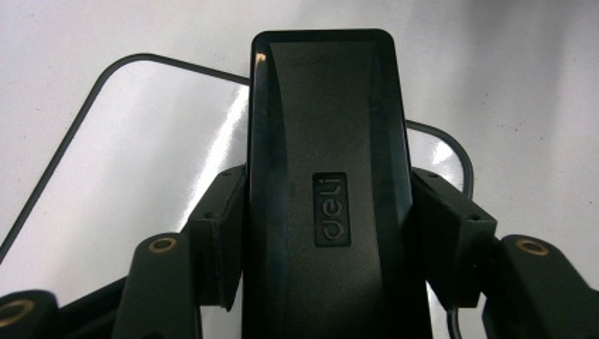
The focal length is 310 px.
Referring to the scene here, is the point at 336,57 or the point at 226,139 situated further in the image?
the point at 226,139

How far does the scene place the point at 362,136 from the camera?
0.09 m

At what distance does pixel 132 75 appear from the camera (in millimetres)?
141

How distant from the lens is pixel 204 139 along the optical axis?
0.429ft

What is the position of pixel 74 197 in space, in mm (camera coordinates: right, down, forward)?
(-93, 11, 126)

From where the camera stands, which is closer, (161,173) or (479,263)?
(479,263)

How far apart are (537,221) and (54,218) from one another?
0.19 metres

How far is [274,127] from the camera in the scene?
87 mm

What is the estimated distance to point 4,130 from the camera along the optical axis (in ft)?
0.45

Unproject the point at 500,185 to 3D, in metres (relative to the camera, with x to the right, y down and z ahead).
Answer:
(0.082, 0.007, 0.124)

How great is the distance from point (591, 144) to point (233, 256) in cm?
15.3

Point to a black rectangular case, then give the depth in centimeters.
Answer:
(328, 127), 8.7 centimeters

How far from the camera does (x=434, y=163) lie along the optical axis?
0.12 m

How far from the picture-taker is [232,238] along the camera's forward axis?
72mm

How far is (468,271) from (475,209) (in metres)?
0.01

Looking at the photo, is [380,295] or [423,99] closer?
[380,295]

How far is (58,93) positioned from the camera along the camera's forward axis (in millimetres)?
143

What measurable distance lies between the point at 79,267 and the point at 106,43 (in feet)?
0.35
